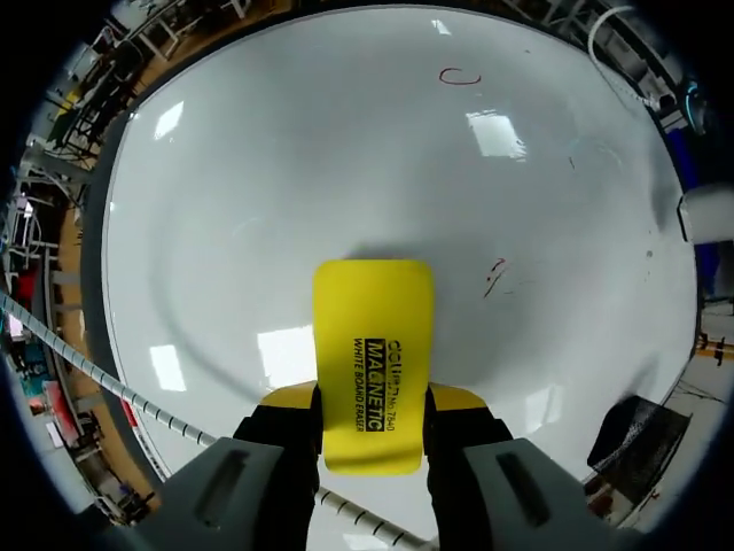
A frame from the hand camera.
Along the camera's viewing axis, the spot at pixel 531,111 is 4.9 inches out.
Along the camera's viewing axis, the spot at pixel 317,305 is 3.5 inches out.
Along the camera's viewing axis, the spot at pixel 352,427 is 3.4 inches out.
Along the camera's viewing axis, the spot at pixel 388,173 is 5.0 inches out.
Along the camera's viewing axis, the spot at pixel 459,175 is 5.0 inches out.
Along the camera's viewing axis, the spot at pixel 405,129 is 5.0 inches out.
